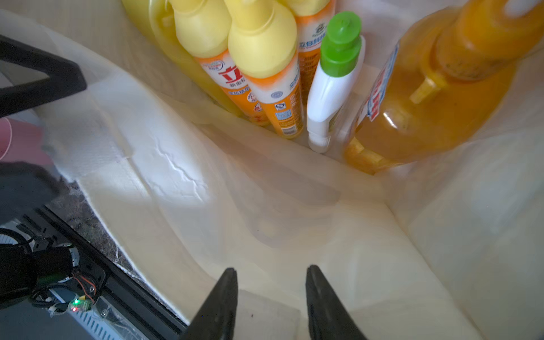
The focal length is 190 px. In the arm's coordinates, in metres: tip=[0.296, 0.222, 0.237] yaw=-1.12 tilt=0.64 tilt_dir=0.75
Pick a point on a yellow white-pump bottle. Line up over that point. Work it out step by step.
Yellow white-pump bottle: at (263, 44)
Going straight down, the gripper lands at: (301, 222)
Gap right in the picture ≈ -0.010 m
Gap up in the picture ≈ 0.134 m
Picture right, in the arm's axes = (cos(yaw), sin(yaw)) = (cos(-1.12), sin(-1.12)) = (0.436, -0.900)
Picture up, in the arm's axes = (-sin(yaw), cos(yaw)) = (0.900, 0.436)
Move = gap right * picture right + gap up * picture up = -0.010 * (0.436, -0.900) + 0.134 * (0.900, 0.436) = (0.116, 0.067) m
New position = tip + move = (0.296, 0.222) + (0.116, 0.067) = (0.412, 0.289) m
Length of the move = sqrt(0.116^2 + 0.067^2) = 0.134 m
Lined up before moving (within 0.02 m)? 0.134 >= 0.02, so no
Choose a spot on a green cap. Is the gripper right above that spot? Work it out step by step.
Green cap: at (340, 45)
Going straight down, the gripper lands at: (301, 222)
Gap right in the picture ≈ 0.042 m
Gap up in the picture ≈ 0.134 m
Picture right, in the arm's axes = (cos(yaw), sin(yaw)) = (cos(-1.12), sin(-1.12)) = (0.436, -0.900)
Picture up, in the arm's axes = (-sin(yaw), cos(yaw)) = (0.900, 0.436)
Move = gap right * picture right + gap up * picture up = 0.042 * (0.436, -0.900) + 0.134 * (0.900, 0.436) = (0.139, 0.021) m
New position = tip + move = (0.296, 0.222) + (0.139, 0.021) = (0.435, 0.243) m
Length of the move = sqrt(0.139^2 + 0.021^2) = 0.141 m
Lined up (within 0.02 m)? 0.141 >= 0.02, so no
